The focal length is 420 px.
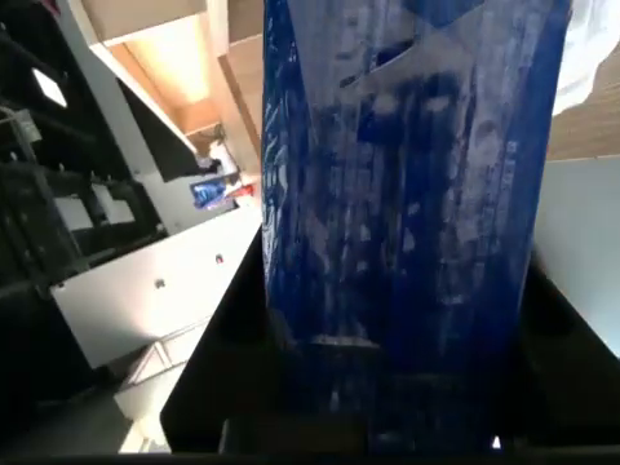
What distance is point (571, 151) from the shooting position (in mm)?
412

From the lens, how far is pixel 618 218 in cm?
129.3

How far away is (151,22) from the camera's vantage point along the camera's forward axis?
0.721 m

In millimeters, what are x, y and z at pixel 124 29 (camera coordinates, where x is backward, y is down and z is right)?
(-715, -336, -305)

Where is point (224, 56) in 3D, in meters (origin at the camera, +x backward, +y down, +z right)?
(-0.733, -0.302, -0.146)

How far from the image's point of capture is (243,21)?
0.734 m

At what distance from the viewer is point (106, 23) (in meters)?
0.710

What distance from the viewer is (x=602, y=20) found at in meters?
0.279

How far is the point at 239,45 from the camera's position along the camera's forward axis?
0.744 metres

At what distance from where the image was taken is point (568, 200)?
4.817 feet

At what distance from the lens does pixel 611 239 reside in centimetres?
135.9

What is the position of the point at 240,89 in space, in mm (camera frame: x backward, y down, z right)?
(-751, -251, -120)
